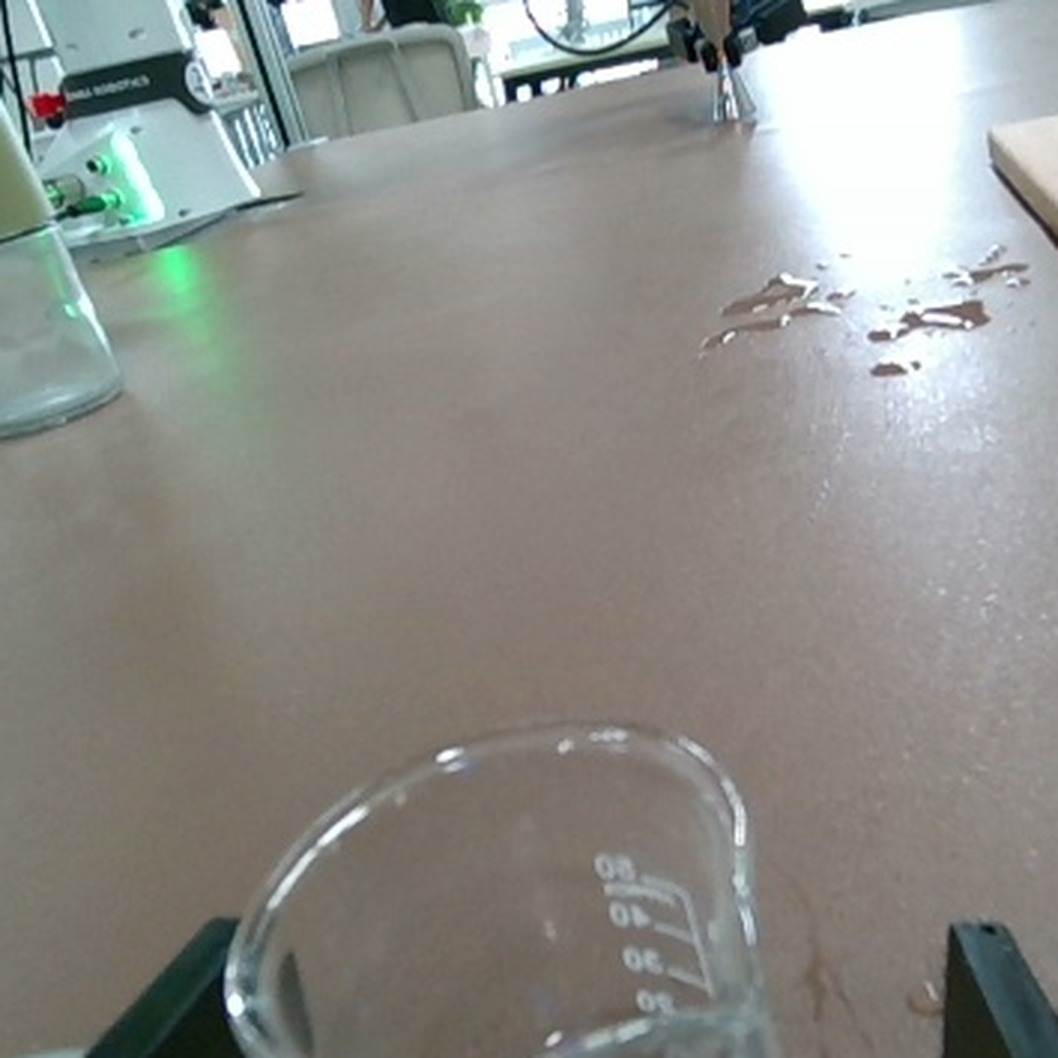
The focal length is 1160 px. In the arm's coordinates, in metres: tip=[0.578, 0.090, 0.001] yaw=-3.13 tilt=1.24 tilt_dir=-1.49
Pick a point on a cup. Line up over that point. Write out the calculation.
Cup: at (497, 963)
Spot straight below the gripper: (632, 990)
Offset right in the image ~ -0.019 m
Offset up in the image ~ 0.004 m
Image right, in the arm's axes = (cos(yaw), sin(yaw)) = (cos(-3.13), sin(-3.13)) = (-1.000, -0.012)
Image up, in the arm's axes = (-sin(yaw), cos(yaw)) = (0.012, -1.000)
Move = offset right * image right + offset up * image up = -0.019 * (-1.000, -0.012) + 0.004 * (0.012, -1.000) = (0.019, -0.004) m
Goal = tip + move = (0.578, 0.090) + (0.019, -0.004) = (0.597, 0.086) m
Length of the move = sqrt(0.019**2 + (-0.004)**2) = 0.019 m
Lined up before moving (within 0.02 m)? 0.019 < 0.02, so yes
